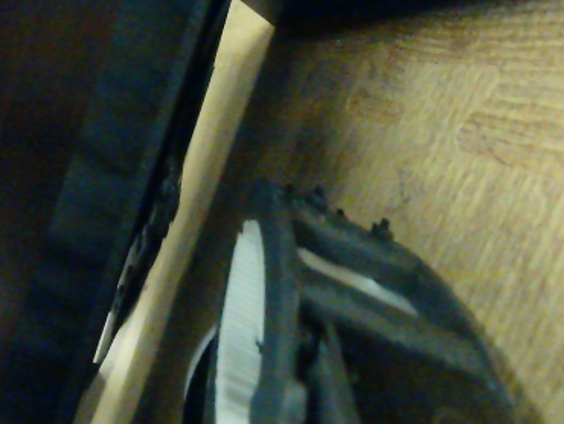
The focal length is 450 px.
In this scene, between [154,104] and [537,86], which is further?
[154,104]

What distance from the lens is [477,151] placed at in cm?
9.8

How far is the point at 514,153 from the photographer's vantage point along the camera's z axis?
0.090m

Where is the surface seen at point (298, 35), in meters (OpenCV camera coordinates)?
(0.008, -0.090, 0.224)

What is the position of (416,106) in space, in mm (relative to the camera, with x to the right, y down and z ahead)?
(35, -28, 120)

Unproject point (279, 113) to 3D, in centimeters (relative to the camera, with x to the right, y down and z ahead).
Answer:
(-0.2, -4.7, 21.5)

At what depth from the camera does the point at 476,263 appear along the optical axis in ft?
0.306

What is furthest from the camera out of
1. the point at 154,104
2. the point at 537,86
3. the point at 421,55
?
the point at 154,104

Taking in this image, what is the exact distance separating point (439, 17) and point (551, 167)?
58 mm

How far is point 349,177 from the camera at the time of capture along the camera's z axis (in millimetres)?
142

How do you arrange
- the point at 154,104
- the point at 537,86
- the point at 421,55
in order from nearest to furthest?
the point at 537,86 < the point at 421,55 < the point at 154,104

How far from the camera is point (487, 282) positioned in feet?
0.296

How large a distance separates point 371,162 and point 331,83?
0.052 metres

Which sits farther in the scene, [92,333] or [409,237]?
[92,333]

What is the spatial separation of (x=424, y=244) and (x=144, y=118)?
1.339ft

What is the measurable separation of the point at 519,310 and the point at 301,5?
16.0 centimetres

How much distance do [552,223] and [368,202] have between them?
0.173ft

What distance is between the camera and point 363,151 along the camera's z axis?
0.138m

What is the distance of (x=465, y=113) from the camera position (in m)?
0.104

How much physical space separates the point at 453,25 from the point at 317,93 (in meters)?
0.072

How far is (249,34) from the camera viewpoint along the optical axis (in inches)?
12.85

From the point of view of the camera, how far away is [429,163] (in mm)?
111
